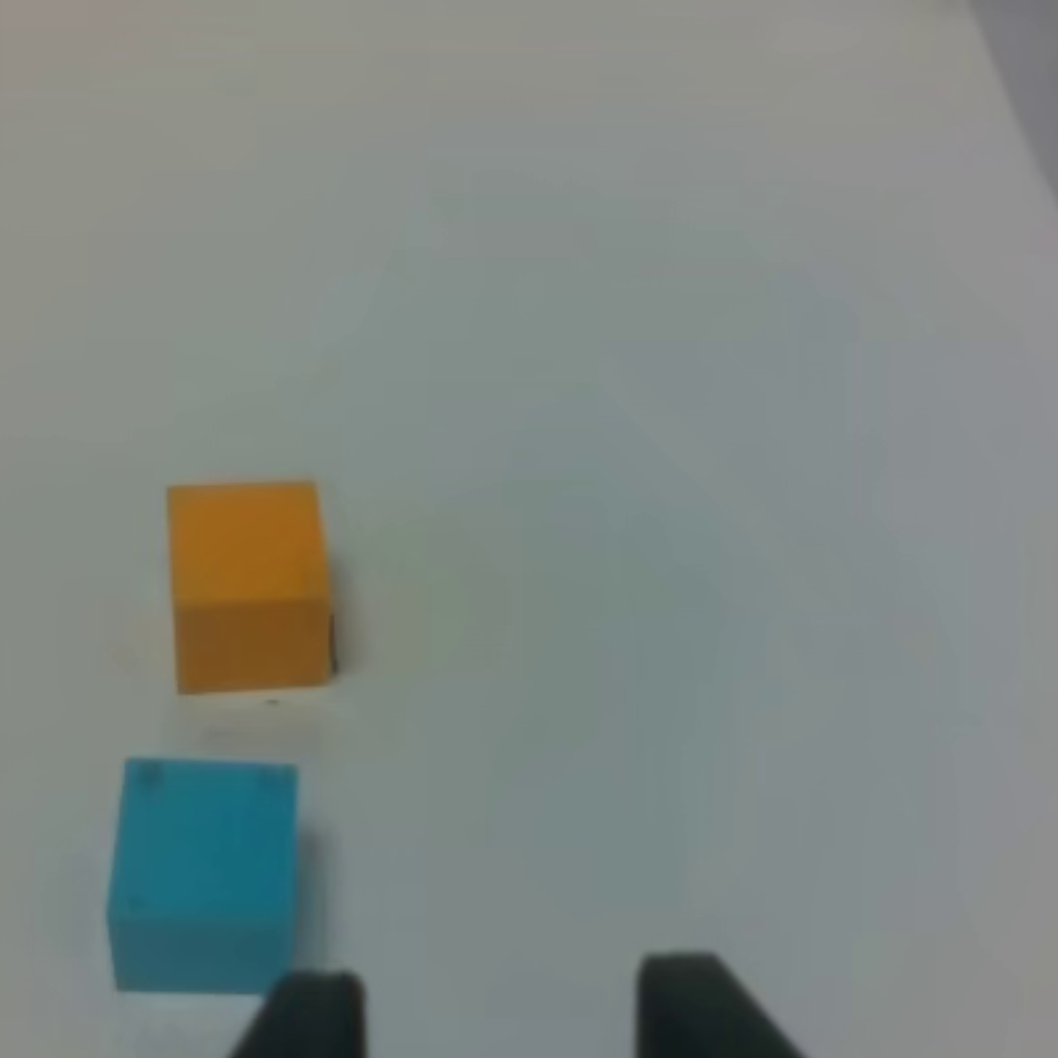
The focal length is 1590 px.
[request] Using screen coordinates where y increases downward, is the dy needed to move a cursor from the orange block at (x=253, y=582) to the blue block at (x=205, y=836) positive or negative? Answer in JSON.
[reply] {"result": "positive"}
[request] If a spotlight crossed the photo starting at the left edge, would it light the blue block at (x=205, y=836) before or after lighting the centre? Answer in JSON.
[reply] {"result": "before"}
[request] If a hand at the photo's centre reaches for the orange block at (x=253, y=582), does it go right or left? Answer in JSON.
[reply] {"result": "left"}
